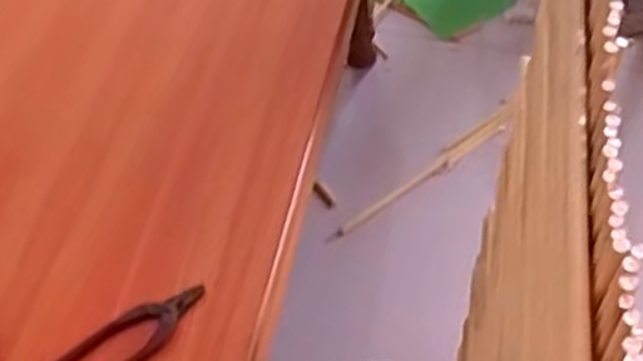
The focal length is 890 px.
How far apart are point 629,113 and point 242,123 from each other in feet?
1.761

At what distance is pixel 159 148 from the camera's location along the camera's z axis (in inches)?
32.56

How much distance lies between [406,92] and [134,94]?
428 millimetres

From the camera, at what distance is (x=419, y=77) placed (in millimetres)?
1197

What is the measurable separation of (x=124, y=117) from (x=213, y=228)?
0.171 meters

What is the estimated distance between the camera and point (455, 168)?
1063 millimetres

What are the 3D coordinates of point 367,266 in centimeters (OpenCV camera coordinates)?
(5.7, 10.3, 106.9)

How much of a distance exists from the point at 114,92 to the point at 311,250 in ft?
0.893

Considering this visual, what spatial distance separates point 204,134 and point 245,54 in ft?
0.365

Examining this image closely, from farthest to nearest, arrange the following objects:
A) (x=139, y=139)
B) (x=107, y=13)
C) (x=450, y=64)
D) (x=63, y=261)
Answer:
1. (x=450, y=64)
2. (x=107, y=13)
3. (x=139, y=139)
4. (x=63, y=261)

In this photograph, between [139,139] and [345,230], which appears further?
[345,230]

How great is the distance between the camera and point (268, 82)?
853 mm

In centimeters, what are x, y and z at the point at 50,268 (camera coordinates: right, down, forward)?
(-21.5, 7.1, 75.5)

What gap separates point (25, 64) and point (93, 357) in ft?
1.219

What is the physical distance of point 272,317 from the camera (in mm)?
716

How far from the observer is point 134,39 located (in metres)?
0.933

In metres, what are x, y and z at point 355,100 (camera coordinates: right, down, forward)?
(0.046, -0.107, 1.192)

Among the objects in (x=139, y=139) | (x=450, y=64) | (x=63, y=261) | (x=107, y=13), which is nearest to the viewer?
(x=63, y=261)

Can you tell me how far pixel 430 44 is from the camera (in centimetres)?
121.5

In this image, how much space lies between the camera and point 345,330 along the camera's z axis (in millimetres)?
1077

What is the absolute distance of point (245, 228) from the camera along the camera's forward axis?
74.8 centimetres

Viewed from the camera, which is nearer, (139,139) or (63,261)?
(63,261)
